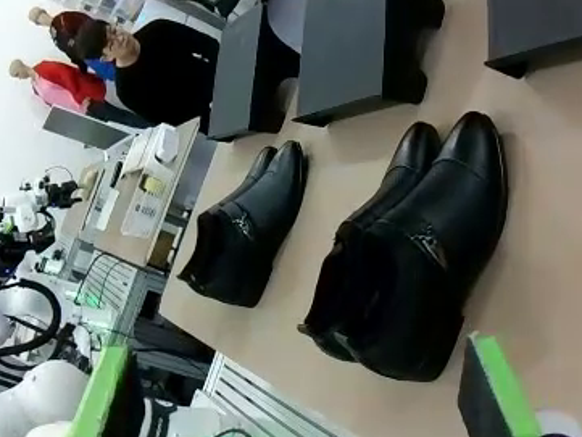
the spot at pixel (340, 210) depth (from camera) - 793 mm
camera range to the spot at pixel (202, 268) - 887 mm
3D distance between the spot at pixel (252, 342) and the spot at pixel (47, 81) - 4862 mm
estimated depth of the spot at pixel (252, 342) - 860 mm
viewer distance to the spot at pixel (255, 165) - 1025 mm
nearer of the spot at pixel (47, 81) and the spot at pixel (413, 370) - the spot at pixel (413, 370)
